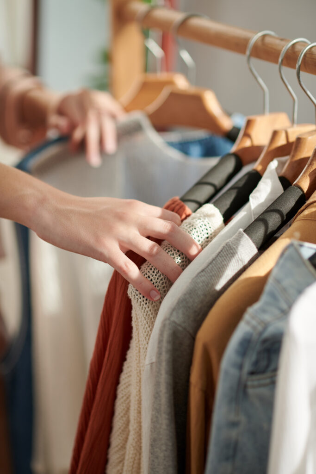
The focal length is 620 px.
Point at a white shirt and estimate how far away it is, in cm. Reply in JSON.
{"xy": [201, 261], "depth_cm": 61.5}
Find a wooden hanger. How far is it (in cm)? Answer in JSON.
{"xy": [189, 110], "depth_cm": 96.1}
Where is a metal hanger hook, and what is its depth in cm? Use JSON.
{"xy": [285, 80], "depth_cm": 75.0}
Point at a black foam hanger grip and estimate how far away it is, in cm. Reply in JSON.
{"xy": [241, 193], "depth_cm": 69.4}
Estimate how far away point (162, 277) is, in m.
0.634
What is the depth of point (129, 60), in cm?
130.0
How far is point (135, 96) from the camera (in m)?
1.100
